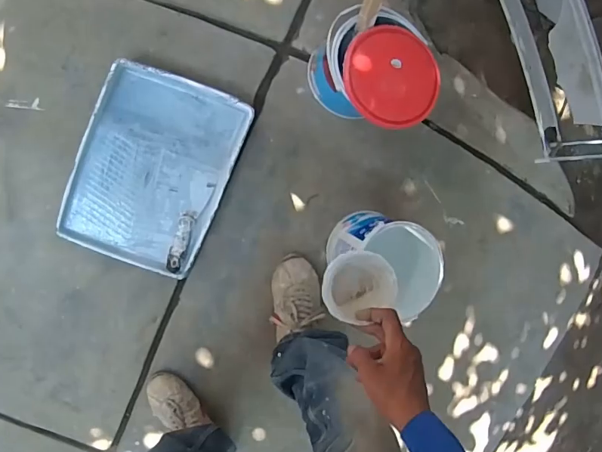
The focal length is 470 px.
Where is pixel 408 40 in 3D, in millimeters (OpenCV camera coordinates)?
(193, -322, 747)

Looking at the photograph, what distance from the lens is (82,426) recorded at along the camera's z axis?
0.89 meters

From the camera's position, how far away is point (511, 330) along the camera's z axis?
3.649 feet

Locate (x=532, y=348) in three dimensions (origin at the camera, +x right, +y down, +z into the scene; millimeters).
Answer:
(654, 300, 1146)

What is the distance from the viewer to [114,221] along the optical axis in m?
0.84

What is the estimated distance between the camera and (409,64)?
76.0cm

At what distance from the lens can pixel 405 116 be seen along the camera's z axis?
78.0 cm

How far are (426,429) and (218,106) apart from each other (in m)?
0.66

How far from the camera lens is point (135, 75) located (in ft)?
2.65

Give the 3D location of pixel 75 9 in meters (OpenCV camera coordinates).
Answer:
(-0.412, -0.449, 0.774)

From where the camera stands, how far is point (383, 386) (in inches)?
19.38

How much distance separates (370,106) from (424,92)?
10.8cm

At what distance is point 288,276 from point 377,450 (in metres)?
0.45

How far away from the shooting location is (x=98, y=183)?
81.7cm

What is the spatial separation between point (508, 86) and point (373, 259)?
2.402 feet

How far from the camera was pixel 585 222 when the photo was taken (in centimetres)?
112.5
